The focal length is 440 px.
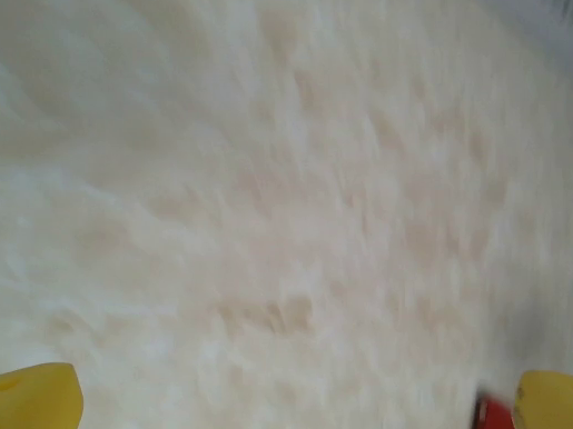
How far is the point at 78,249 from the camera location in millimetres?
234

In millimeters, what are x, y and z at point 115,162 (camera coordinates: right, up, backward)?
(-98, 30, -254)

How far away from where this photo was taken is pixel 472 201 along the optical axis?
1.564ft

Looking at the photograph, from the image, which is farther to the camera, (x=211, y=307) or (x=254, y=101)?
(x=254, y=101)

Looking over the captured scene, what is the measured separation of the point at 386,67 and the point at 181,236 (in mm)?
270

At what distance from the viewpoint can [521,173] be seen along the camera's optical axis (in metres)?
0.558

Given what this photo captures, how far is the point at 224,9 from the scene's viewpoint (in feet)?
1.046

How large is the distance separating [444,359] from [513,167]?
28.1cm

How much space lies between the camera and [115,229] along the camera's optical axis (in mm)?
248

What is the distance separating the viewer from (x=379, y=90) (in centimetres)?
41.1

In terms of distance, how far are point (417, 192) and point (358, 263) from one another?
110mm

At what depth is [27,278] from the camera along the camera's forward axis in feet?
0.716

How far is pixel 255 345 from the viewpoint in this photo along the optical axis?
0.288 metres

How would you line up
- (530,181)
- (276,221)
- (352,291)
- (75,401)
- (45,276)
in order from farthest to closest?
(530,181), (352,291), (276,221), (45,276), (75,401)

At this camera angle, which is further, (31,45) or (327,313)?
(327,313)

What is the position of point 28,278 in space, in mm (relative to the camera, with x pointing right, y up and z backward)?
(-129, -32, -218)

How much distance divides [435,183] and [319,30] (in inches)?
7.33

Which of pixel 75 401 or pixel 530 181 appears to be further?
pixel 530 181

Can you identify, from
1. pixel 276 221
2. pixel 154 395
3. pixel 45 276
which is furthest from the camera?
pixel 276 221

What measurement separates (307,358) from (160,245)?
0.133 metres

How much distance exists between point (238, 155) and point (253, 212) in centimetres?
4.1

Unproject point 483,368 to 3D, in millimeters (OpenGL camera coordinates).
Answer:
(203, -159, -439)

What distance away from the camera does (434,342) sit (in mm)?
399
